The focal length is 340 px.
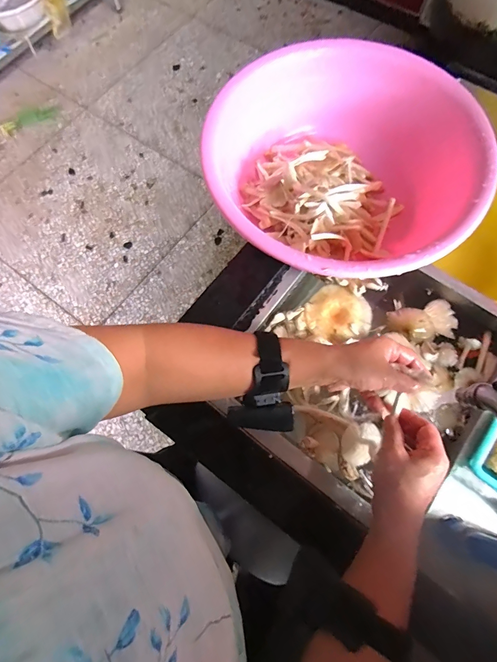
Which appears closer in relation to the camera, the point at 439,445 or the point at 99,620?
the point at 99,620

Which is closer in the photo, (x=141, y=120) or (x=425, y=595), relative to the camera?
(x=425, y=595)

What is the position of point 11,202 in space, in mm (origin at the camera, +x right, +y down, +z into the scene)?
(-1041, -568, 1513)

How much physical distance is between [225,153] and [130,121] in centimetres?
146.3

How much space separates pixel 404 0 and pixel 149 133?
138.2 centimetres

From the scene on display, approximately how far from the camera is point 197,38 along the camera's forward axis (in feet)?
5.605

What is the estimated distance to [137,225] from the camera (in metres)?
1.441

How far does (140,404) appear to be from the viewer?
0.988 feet

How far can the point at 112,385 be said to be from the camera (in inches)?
9.81

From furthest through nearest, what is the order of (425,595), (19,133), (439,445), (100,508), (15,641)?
(19,133), (425,595), (439,445), (100,508), (15,641)

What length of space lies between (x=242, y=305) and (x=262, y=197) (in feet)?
0.518

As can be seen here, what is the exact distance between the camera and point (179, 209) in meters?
1.469

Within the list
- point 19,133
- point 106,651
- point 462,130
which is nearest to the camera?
point 106,651

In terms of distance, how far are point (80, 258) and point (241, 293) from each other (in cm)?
114.8

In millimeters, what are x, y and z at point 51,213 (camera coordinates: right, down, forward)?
(-850, -510, 1485)

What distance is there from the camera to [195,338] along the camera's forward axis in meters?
0.304

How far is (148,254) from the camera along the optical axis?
4.615 feet

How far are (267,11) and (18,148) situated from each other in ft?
4.944

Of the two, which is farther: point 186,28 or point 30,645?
point 186,28

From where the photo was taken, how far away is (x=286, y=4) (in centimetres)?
185.4

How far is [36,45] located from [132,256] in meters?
1.285

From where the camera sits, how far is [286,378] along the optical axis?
33.1 centimetres

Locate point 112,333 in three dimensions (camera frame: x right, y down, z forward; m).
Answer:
(-0.110, 0.002, 0.278)
